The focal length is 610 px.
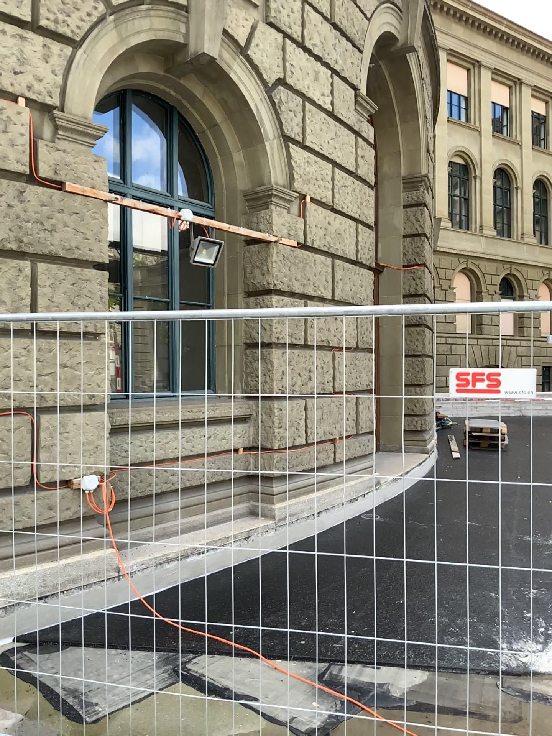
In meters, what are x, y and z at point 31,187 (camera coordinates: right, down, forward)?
(-1.60, -1.17, 3.99)

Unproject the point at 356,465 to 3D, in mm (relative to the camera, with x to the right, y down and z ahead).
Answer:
(300, 377, 2311)

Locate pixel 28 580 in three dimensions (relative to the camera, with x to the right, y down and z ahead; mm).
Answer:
(-1601, 1385, 3945)

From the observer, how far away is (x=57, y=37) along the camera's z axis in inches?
165

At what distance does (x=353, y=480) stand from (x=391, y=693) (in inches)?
64.3

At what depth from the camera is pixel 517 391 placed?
2088 millimetres

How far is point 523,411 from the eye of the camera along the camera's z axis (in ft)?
6.77

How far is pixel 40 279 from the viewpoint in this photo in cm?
405

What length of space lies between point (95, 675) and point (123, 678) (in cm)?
17

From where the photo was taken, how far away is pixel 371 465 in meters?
2.30

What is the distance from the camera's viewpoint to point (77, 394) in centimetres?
417

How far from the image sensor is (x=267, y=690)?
10.6ft

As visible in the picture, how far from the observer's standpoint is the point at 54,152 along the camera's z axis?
414 cm

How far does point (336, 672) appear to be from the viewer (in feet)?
10.7

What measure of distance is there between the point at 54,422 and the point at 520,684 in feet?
10.2
